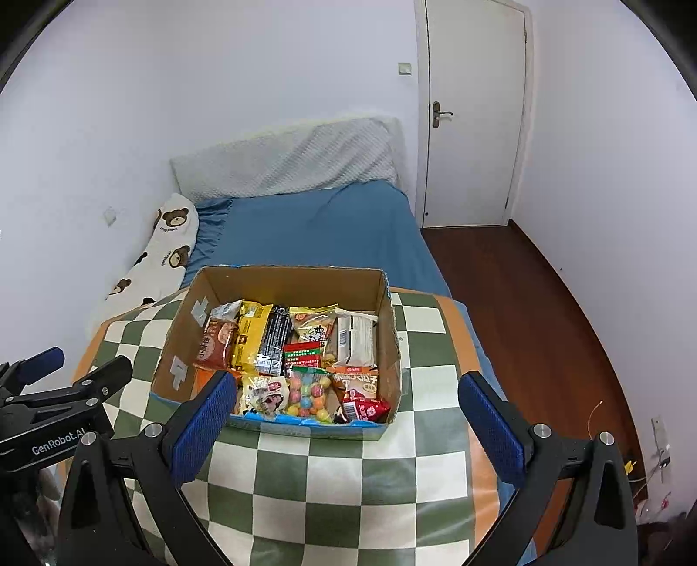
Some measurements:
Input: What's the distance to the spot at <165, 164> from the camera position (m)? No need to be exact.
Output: 1.35 m
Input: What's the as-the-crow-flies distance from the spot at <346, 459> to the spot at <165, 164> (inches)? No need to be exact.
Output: 76 in
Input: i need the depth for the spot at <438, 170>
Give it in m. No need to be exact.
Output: 1.70 m
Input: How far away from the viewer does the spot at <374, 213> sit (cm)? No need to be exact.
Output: 136 cm
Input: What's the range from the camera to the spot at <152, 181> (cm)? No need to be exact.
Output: 124 cm
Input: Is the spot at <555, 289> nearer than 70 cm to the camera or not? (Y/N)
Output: N
